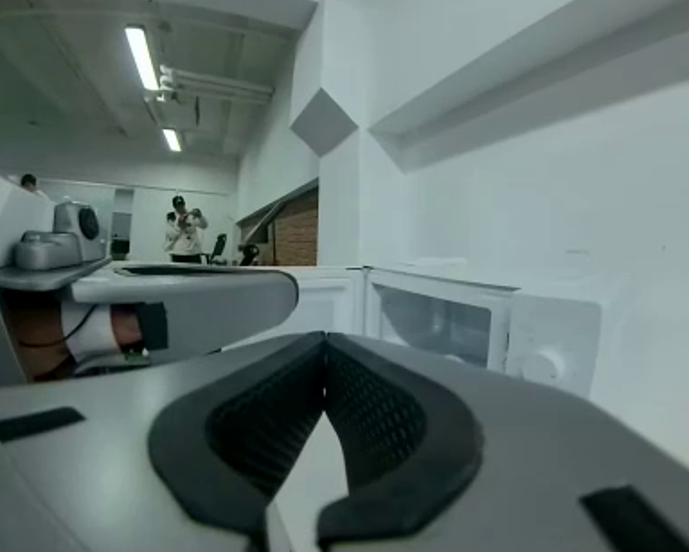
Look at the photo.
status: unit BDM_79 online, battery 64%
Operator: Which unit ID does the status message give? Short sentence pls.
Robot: The unit ID is BDM_79.
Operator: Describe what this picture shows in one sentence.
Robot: A gripper with dark textured fingers faces a white microwave against a white wall, with a person in a cap standing in the background of a room lit by ceiling lights.
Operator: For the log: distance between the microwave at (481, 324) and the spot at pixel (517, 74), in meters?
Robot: ~0.635 m
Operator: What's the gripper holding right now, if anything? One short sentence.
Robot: The gripper isn't holding anything.
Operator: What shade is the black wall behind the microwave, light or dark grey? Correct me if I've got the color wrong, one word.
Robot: White
